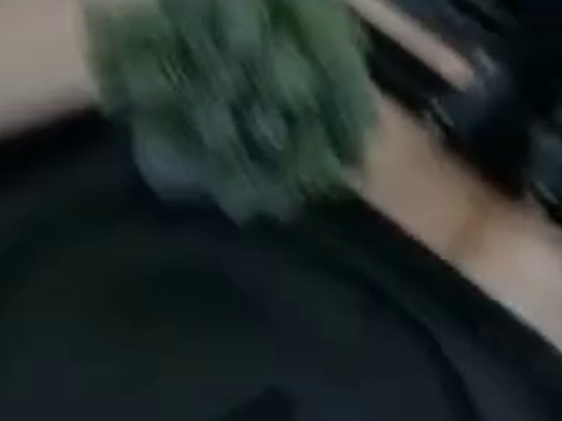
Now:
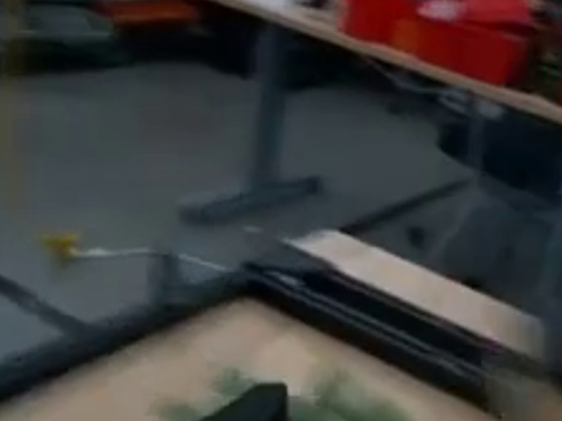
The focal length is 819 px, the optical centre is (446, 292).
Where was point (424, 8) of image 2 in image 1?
out of view
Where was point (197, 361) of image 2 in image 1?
out of view
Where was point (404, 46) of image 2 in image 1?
out of view
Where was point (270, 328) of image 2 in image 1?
out of view
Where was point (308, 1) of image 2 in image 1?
out of view
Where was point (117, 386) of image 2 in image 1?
out of view
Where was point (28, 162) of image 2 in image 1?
out of view
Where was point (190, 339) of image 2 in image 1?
out of view
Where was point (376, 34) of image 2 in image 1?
out of view
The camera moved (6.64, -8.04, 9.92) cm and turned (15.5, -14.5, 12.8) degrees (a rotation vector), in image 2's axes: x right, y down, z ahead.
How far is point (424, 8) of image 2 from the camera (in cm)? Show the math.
In image 1: out of view, so can't triangulate
Depth ≈ 217.7 cm
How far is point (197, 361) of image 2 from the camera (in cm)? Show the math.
In image 1: out of view, so can't triangulate
Depth ≈ 61.4 cm
